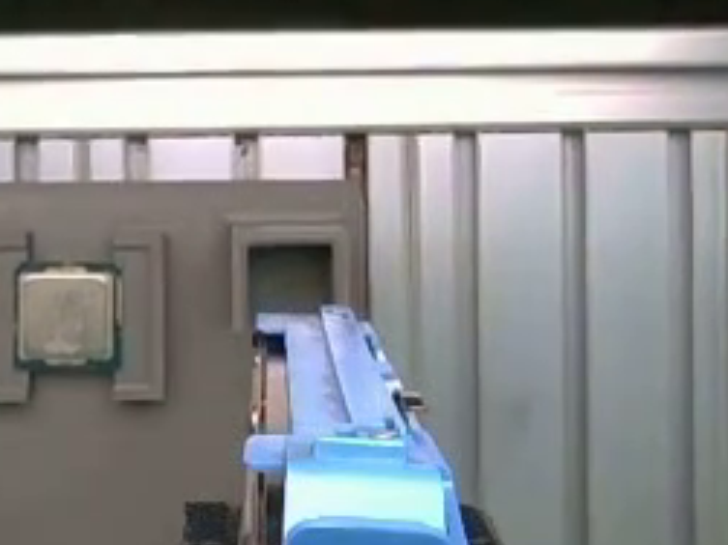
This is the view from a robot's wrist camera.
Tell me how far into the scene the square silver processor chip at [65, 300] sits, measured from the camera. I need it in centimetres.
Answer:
39.6 centimetres
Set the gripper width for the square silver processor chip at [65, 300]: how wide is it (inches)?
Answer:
1.3 inches
